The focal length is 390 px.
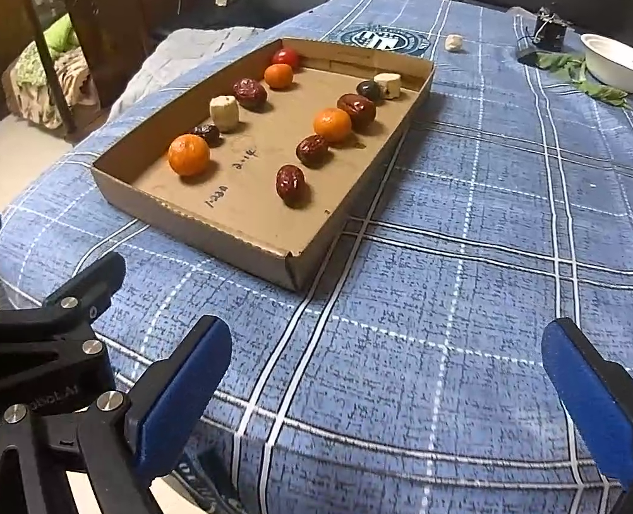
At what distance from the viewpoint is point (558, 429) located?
0.15 metres

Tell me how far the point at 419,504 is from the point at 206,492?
9.6 centimetres

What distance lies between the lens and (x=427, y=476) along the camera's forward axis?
0.15 meters

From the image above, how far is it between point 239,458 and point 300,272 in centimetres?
10.7

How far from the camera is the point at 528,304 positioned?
0.703 ft

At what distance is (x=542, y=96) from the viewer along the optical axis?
1.262 feet

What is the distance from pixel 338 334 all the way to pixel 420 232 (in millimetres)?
99

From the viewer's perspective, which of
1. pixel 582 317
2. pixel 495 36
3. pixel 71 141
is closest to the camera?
pixel 582 317

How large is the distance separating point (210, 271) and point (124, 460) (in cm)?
17.8

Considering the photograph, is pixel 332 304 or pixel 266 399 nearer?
pixel 266 399

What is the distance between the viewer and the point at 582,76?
0.42m

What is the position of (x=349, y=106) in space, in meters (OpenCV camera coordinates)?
(0.027, -0.133, 0.325)

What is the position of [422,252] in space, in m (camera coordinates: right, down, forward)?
(0.070, -0.003, 0.249)

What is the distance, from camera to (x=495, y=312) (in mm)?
213

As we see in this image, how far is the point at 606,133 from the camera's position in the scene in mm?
334

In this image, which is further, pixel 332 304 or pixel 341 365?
pixel 332 304

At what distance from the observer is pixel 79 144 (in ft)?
1.14

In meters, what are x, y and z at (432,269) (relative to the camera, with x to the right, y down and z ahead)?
(0.072, 0.009, 0.237)

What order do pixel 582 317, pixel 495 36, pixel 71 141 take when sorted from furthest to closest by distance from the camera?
pixel 71 141, pixel 495 36, pixel 582 317

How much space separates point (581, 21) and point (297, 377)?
148.9 cm

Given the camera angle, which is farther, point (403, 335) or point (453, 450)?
point (403, 335)

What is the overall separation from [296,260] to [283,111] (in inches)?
8.45

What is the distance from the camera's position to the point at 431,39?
507mm
